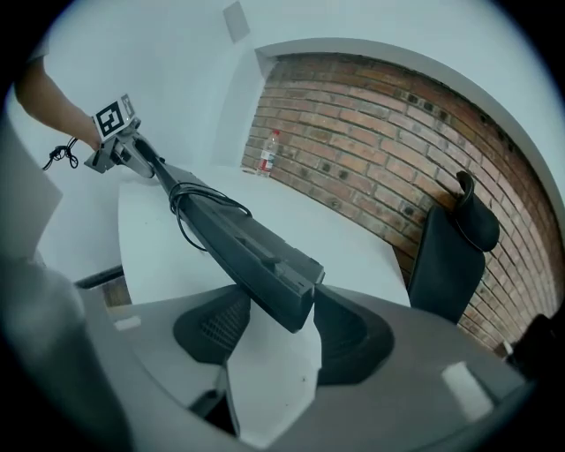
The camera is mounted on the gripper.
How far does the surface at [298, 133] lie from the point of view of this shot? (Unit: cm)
The surface at [298, 133] is at a depth of 54.5 cm.
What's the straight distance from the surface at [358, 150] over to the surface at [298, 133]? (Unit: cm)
The straight-line distance between the surface at [358, 150] and the surface at [298, 133] is 27.4 cm.
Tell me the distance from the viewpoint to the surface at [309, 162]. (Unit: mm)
Measured from the camera, the surface at [309, 162] is 553 mm away.
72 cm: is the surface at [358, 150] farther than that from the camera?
nope
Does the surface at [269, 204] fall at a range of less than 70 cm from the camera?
yep
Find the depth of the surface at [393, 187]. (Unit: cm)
The camera sees the surface at [393, 187] at a depth of 40.2 cm.
